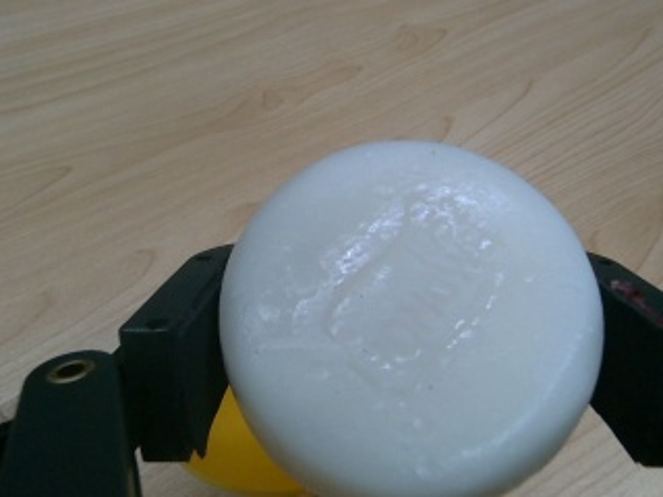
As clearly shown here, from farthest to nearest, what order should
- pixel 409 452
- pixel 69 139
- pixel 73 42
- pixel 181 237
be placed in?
pixel 73 42, pixel 69 139, pixel 181 237, pixel 409 452

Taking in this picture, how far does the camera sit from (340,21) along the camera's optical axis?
282 millimetres

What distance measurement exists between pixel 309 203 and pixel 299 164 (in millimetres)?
151

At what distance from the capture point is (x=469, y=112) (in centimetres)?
24.8

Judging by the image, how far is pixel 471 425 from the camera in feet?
0.207

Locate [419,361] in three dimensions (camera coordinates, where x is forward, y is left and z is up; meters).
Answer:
(0.067, -0.013, -0.017)

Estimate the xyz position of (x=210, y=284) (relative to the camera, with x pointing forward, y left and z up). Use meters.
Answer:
(0.082, 0.022, -0.007)

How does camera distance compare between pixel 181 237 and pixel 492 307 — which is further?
pixel 181 237

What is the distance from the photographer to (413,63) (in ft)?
0.875

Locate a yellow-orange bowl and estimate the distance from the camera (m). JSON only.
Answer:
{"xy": [228, 460], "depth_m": 0.110}

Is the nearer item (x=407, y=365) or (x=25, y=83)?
(x=407, y=365)

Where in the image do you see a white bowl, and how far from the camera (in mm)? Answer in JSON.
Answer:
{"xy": [411, 319], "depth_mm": 69}

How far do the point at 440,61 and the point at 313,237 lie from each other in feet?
0.765

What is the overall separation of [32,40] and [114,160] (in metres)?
0.106

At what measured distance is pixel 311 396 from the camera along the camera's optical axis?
6.7 centimetres

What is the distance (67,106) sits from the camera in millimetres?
239

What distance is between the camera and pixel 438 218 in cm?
7.5

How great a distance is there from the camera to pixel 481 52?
27.5cm
